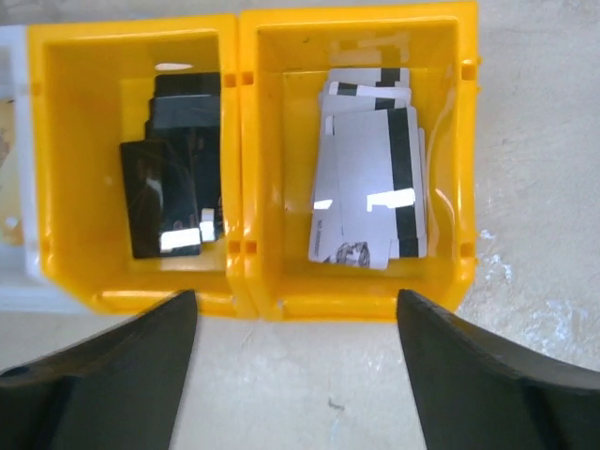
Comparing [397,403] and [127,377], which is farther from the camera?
[397,403]

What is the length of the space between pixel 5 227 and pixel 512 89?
0.38 m

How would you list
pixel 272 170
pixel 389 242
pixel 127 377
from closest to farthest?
pixel 127 377 < pixel 272 170 < pixel 389 242

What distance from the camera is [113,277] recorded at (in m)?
0.28

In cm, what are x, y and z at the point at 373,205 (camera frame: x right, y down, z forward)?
(4.8, -1.3, 26.8)

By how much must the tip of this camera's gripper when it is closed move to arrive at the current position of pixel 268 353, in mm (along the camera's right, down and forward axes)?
(-23, 70, 162)

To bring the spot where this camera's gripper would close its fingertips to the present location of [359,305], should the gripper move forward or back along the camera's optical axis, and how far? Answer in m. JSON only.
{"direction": "forward", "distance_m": 0.099}

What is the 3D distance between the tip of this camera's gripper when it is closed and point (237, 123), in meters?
0.11

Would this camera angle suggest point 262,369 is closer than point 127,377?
No

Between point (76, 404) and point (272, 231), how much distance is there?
186 millimetres

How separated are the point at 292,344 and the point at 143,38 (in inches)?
8.80

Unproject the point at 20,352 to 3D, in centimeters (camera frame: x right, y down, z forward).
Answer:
(-24.2, 11.1, 34.8)

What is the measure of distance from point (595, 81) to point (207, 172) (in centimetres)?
26.1

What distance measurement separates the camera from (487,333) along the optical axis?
0.324ft

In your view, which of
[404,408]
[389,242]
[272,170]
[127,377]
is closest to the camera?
[127,377]

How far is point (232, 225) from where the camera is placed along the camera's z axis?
0.22m

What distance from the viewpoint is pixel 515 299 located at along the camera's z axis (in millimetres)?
277

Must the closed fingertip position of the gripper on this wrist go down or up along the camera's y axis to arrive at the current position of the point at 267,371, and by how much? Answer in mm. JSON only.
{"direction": "down", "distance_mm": 85}

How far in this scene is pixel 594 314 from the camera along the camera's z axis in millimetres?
269

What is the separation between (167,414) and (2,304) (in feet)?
0.83

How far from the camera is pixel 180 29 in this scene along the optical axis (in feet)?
0.71

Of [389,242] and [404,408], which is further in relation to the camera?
[404,408]

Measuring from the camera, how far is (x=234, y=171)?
215 mm

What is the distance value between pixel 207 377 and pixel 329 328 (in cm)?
10.6

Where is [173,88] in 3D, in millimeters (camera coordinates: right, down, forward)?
(-88, -95, 284)

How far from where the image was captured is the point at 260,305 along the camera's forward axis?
0.788ft

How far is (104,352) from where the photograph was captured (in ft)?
0.27
